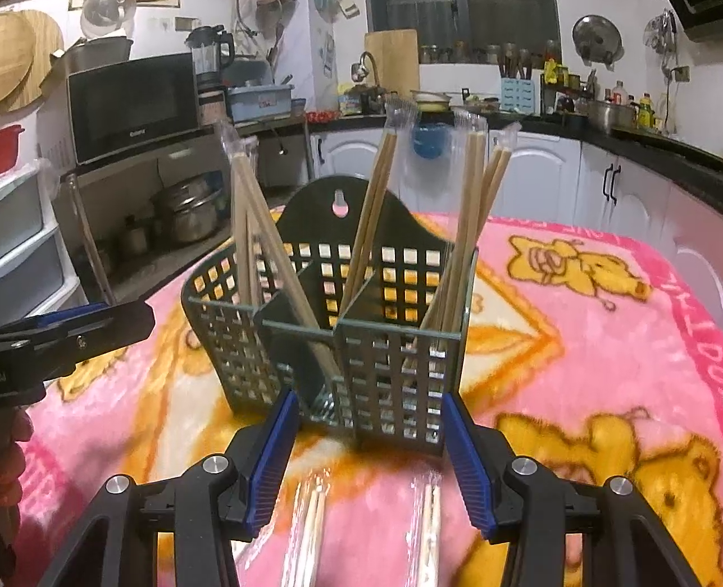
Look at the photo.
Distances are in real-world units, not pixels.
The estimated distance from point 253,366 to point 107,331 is 12.0 centimeters.
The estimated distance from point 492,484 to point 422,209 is 158.3 centimeters.
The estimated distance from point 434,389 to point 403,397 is 1.9 centimeters.
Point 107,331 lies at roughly 11.1 centimeters from the camera.
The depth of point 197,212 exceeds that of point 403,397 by 84.3 centimeters.
